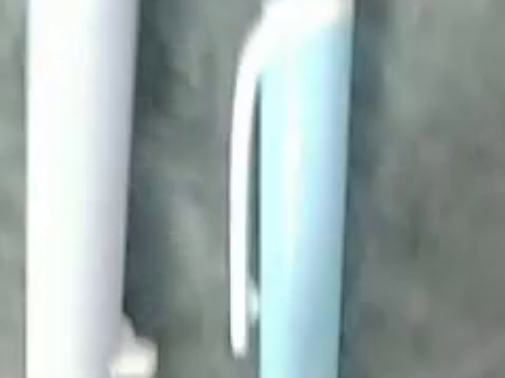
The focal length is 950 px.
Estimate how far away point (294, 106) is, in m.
0.122
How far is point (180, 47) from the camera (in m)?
0.124
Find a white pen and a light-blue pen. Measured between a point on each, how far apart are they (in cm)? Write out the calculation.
White pen: at (79, 176), depth ~ 12.5 cm
Light-blue pen: at (298, 326), depth ~ 13.2 cm
Difference across the image ~ 3.5 cm
Depth difference = 13.2 - 12.5 = 0.7 cm
Distance = sqrt(difference across the image**2 + depth difference**2) = sqrt(3.5**2 + 0.7**2) = 3.6 cm
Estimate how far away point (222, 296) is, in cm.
13.8
